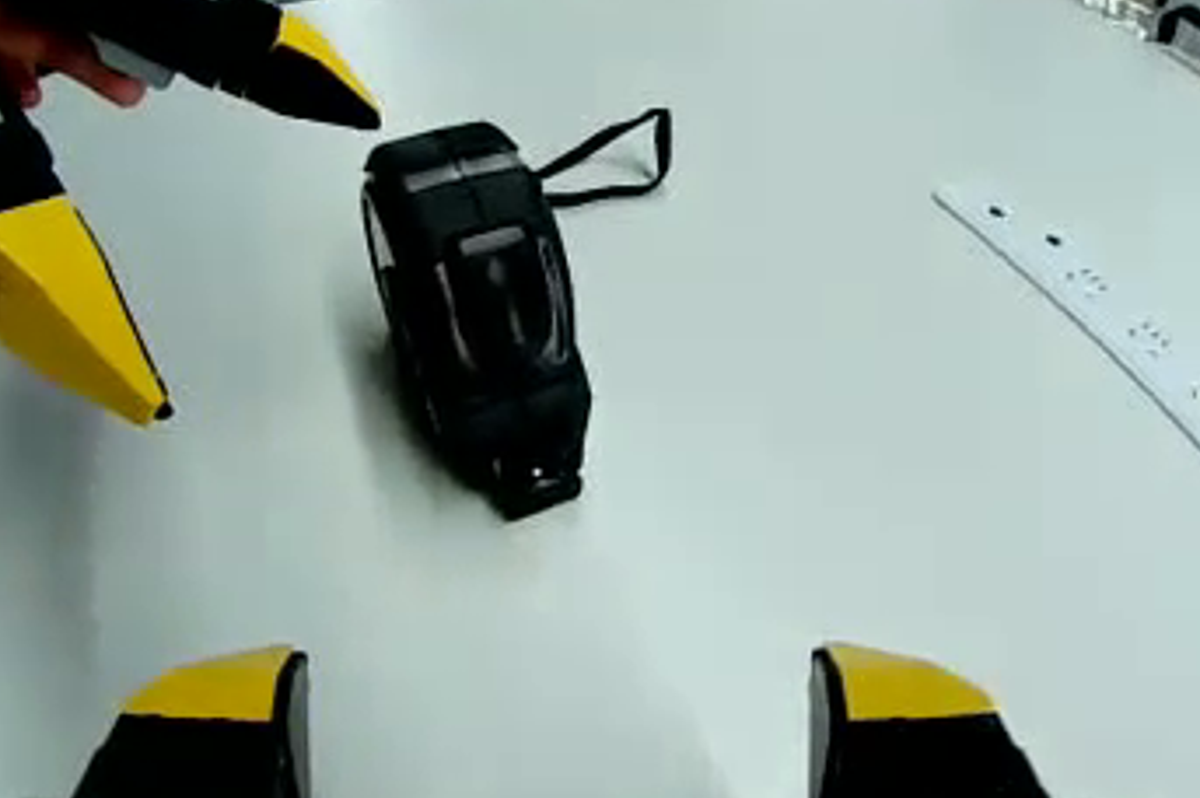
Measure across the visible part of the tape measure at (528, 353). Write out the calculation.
Physical size ~ 10.0 cm
Edge pixels: (514, 148), (540, 507)
Apparent size = sqrt((540 - 514)**2 + (507 - 148)**2) = 360 px
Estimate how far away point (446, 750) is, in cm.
15.4
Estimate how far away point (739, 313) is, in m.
0.275
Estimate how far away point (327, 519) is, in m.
0.205
